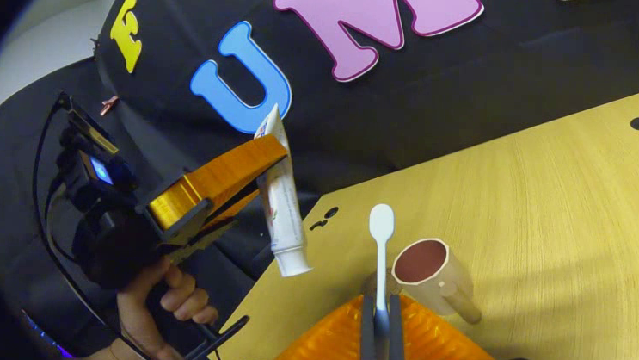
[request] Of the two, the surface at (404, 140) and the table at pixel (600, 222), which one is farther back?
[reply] the surface at (404, 140)
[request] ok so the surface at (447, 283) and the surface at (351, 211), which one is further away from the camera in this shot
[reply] the surface at (351, 211)
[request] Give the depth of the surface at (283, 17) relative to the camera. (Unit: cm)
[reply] 49.3 cm
